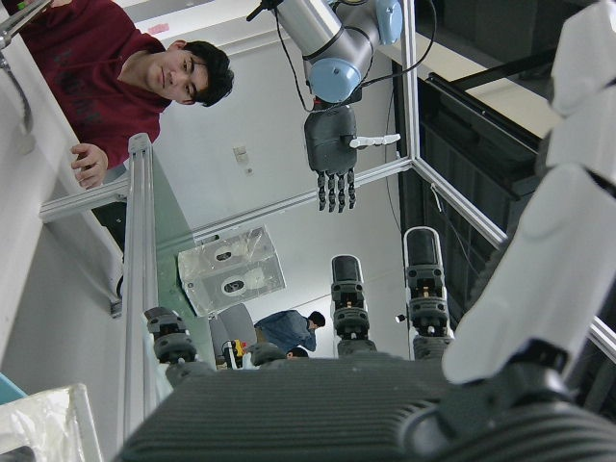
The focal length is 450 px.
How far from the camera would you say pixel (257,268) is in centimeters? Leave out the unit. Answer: 75.2
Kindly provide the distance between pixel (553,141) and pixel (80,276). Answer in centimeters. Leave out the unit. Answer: 97.1
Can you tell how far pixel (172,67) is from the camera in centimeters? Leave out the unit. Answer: 123.1
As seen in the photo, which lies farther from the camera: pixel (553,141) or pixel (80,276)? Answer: pixel (80,276)
